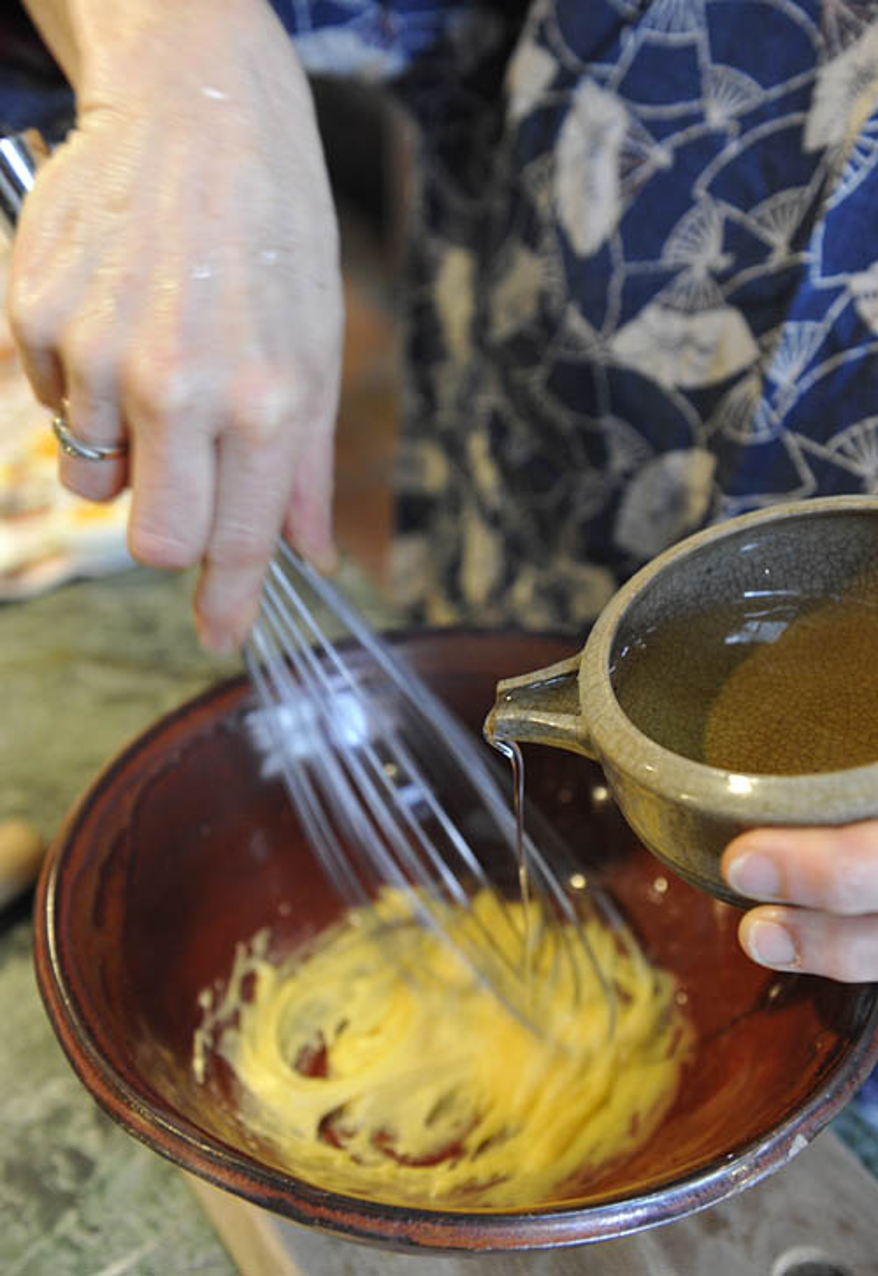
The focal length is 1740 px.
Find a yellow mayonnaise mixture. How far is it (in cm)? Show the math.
Pixel: (450, 1057)
Opposite edges: (197, 1050), (685, 1060)
Size in pixels = sqrt((685 - 197)**2 + (1060 - 1050)**2) = 488 px
Physical size ~ 13.8 cm
Distance from the camera = focal length * physical size / size in pixels = 1740 * 13.8 / 488 = 49.2 cm
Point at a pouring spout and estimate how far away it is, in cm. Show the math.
Pixel: (541, 709)
Opposite edges: (485, 718), (578, 704)
Size in pixels = sqrt((578 - 485)**2 + (718 - 704)**2) = 94 px
Physical size ~ 2.3 cm
Distance from the camera = focal length * physical size / size in pixels = 1740 * 2.3 / 94 = 42.6 cm
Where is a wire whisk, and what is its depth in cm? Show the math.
Pixel: (406, 790)
Opposite edges: (262, 597), (610, 1029)
Size in pixels = sqrt((610 - 262)**2 + (1029 - 597)**2) = 555 px
Physical size ~ 17.1 cm
Distance from the camera = focal length * physical size / size in pixels = 1740 * 17.1 / 555 = 53.6 cm
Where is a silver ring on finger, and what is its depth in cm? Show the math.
Pixel: (85, 446)
Opposite edges: (53, 430), (127, 455)
Size in pixels = sqrt((127 - 53)**2 + (455 - 430)**2) = 78 px
Physical size ~ 2.1 cm
Distance from the camera = focal length * physical size / size in pixels = 1740 * 2.1 / 78 = 46.8 cm
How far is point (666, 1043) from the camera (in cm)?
48.5
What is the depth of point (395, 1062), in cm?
49.6
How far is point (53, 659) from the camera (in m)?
0.667
